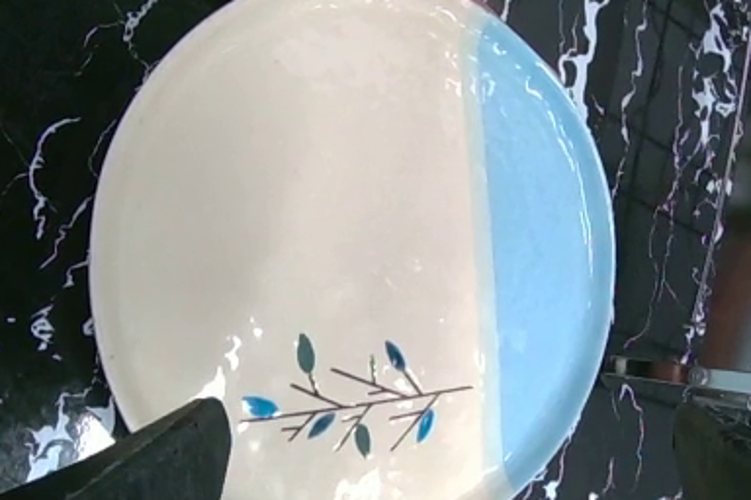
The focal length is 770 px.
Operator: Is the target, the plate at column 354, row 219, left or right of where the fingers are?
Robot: Left
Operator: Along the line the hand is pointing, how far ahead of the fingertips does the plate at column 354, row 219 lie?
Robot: About 115 mm
